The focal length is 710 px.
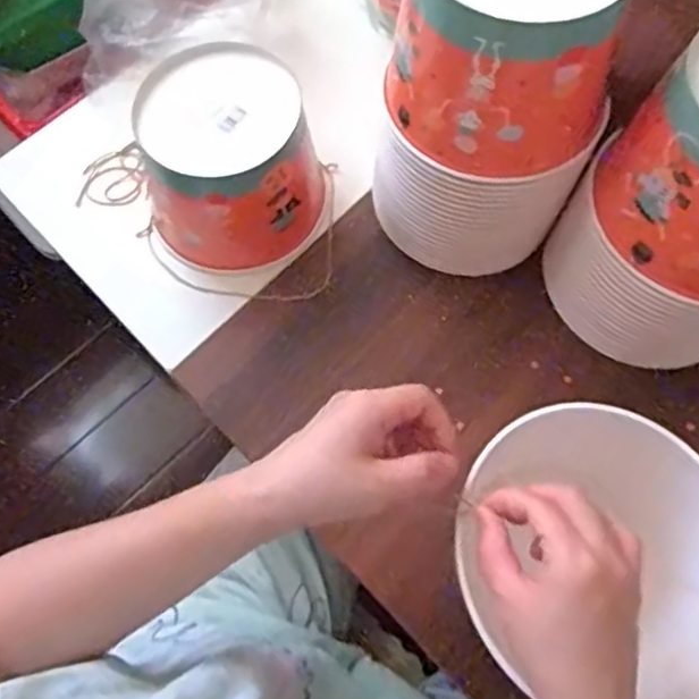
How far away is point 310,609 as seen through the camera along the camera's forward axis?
2.100 feet

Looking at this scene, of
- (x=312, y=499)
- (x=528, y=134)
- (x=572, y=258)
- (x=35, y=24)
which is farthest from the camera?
(x=35, y=24)

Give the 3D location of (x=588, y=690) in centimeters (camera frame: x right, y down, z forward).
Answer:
(10.9, 15.0, 37.1)

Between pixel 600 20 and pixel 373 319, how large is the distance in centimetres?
31.1

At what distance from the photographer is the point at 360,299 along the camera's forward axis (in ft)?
2.030

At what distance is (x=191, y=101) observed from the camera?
0.530m

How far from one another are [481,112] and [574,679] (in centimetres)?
30.1

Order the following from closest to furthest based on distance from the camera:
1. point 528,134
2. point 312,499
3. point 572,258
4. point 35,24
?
point 312,499 < point 528,134 < point 572,258 < point 35,24

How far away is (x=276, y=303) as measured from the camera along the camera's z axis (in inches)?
24.26

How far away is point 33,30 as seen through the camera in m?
0.836

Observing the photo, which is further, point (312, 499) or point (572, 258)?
point (572, 258)

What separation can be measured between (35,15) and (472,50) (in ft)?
2.279

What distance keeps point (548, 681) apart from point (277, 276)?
14.36 inches

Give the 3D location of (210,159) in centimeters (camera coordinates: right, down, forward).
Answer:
(-10.5, -14.5, 51.2)

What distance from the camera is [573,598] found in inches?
14.32

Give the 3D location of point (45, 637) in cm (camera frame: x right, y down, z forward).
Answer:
(-15.8, 14.2, 39.9)

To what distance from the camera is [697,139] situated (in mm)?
390

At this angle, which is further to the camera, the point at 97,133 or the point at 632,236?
the point at 97,133

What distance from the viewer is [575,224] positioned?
551 mm

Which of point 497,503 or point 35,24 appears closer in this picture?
point 497,503

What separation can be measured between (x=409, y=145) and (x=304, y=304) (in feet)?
0.585

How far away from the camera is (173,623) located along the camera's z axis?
1.905 feet

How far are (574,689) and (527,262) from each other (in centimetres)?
34.7
